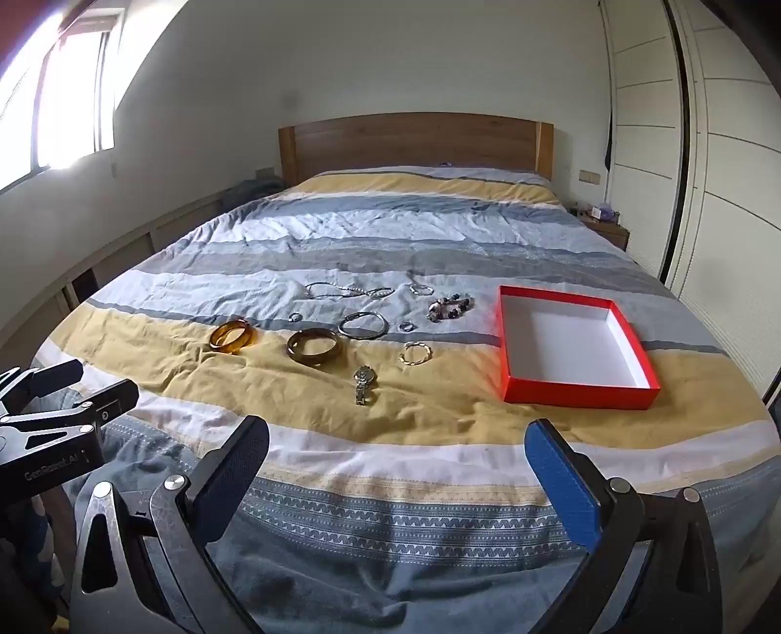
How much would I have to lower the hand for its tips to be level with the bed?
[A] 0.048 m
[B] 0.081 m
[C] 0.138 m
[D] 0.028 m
C
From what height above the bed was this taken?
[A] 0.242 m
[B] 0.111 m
A
